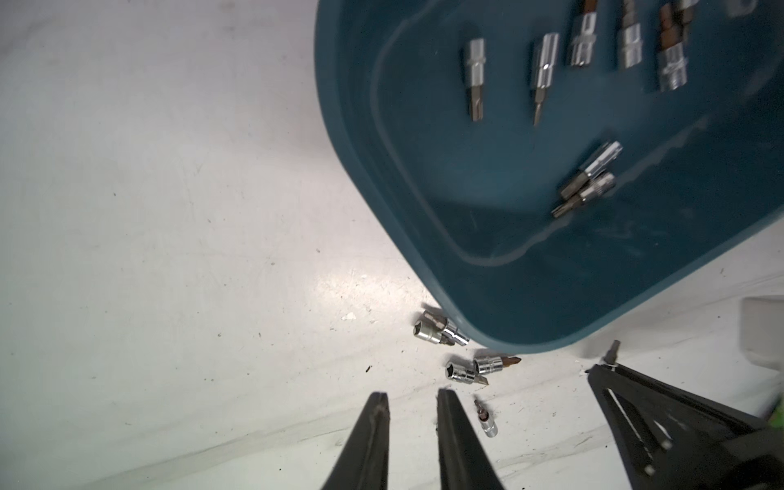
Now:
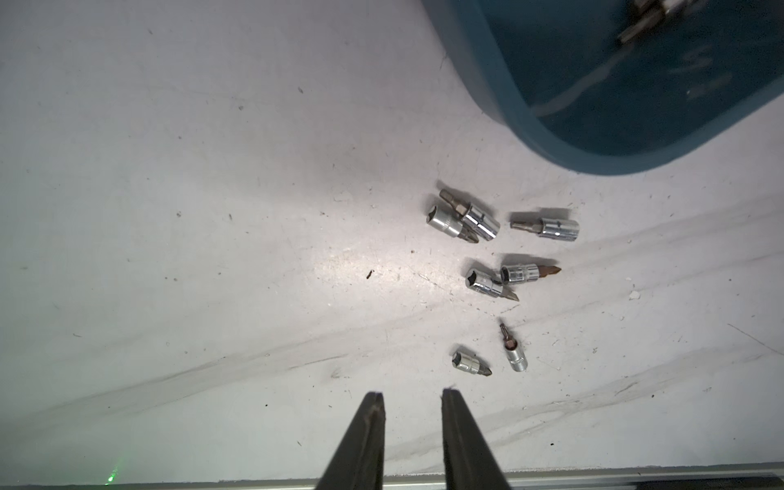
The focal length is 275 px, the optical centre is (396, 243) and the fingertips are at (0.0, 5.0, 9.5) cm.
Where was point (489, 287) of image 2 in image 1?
[464, 376]
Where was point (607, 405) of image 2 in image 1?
[568, 455]
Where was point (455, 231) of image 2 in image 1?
[436, 340]
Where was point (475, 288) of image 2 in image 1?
[452, 378]
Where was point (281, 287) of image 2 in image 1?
[296, 381]
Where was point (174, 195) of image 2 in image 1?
[217, 322]
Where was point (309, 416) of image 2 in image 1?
[316, 476]
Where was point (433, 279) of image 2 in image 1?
[419, 369]
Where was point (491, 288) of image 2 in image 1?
[465, 376]
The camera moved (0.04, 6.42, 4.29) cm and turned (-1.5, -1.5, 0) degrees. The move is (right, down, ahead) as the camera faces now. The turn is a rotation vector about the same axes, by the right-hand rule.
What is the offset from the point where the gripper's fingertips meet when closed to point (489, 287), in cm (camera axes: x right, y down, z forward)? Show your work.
Match in image 1: (464, 376)
Lens distortion: small, but non-square pixels can throw off triangulation
Depth by eye ≈ 16.6 cm
Right of the camera ≈ 5.6 cm
Down from the camera ≈ 2.5 cm
Offset = (right, down, depth) - fingertips = (5.6, 2.5, 16.6) - (0.0, 5.0, 9.5) = (5.6, -2.5, 7.1) cm
If I closed now, would that point be between the fingertips? no
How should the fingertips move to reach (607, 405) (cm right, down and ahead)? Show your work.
Match in image 1: (568, 455)
Lens distortion: small, but non-square pixels can throw off triangulation
Depth by eye ≈ 23.9 cm
Right of the camera ≈ 18.3 cm
Down from the camera ≈ 13.2 cm
Offset = (right, down, depth) - fingertips = (18.3, 13.2, 23.9) - (0.0, 5.0, 9.5) = (18.3, 8.2, 14.4) cm
If I closed now, would that point be between the fingertips? no
